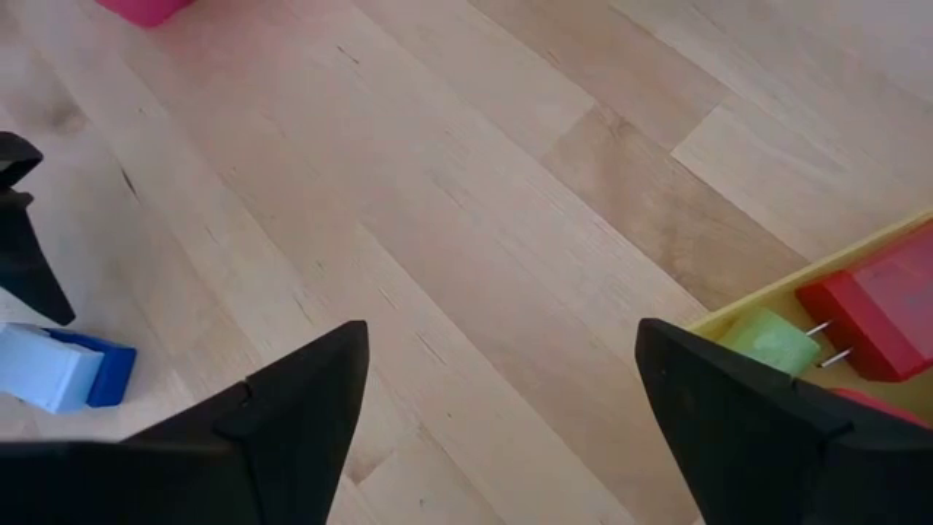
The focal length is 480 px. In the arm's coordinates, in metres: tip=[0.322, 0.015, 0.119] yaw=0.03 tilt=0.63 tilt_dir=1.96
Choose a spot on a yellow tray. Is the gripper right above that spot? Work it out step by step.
Yellow tray: pixel (908, 394)
Spot straight below the gripper: (554, 359)
Error right in the image ≈ 0.146 m
Error up in the image ≈ -0.015 m
Image right, in the arm's axes = (cos(yaw), sin(yaw)) = (cos(0.03), sin(0.03)) = (1.000, 0.030)
Image up, in the arm's axes = (-sin(yaw), cos(yaw)) = (-0.030, 1.000)
Move = error right × image right + error up × image up = 0.146 × (1.000, 0.030) + (-0.015) × (-0.030, 1.000) = (0.146, -0.011) m
New position = tip + move = (0.322, 0.015) + (0.146, -0.011) = (0.468, 0.004) m
Length of the move = √(0.146² + (-0.011)²) = 0.146 m
Lined up (within 0.02 m)? 0.146 ≥ 0.02, so no
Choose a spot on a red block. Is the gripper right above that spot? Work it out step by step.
Red block: pixel (872, 298)
Spot straight below the gripper: (554, 359)
Error right in the image ≈ 0.126 m
Error up in the image ≈ 0.022 m
Image right, in the arm's axes = (cos(yaw), sin(yaw)) = (cos(0.03), sin(0.03)) = (1.000, 0.030)
Image up, in the arm's axes = (-sin(yaw), cos(yaw)) = (-0.030, 1.000)
Move = error right × image right + error up × image up = 0.126 × (1.000, 0.030) + 0.022 × (-0.030, 1.000) = (0.125, 0.026) m
New position = tip + move = (0.322, 0.015) + (0.125, 0.026) = (0.447, 0.041) m
Length of the move = √(0.125² + 0.026²) = 0.128 m
Lined up (within 0.02 m)? 0.128 ≥ 0.02, so no
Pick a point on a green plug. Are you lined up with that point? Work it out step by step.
Green plug: pixel (763, 336)
Spot straight below the gripper: (554, 359)
Error right in the image ≈ 0.085 m
Error up in the image ≈ 0.008 m
Image right, in the arm's axes = (cos(yaw), sin(yaw)) = (cos(0.03), sin(0.03)) = (1.000, 0.030)
Image up, in the arm's axes = (-sin(yaw), cos(yaw)) = (-0.030, 1.000)
Move = error right × image right + error up × image up = 0.085 × (1.000, 0.030) + 0.008 × (-0.030, 1.000) = (0.085, 0.011) m
New position = tip + move = (0.322, 0.015) + (0.085, 0.011) = (0.407, 0.026) m
Length of the move = √(0.085² + 0.011²) = 0.086 m
Lined up (within 0.02 m)? 0.086 ≥ 0.02, so no
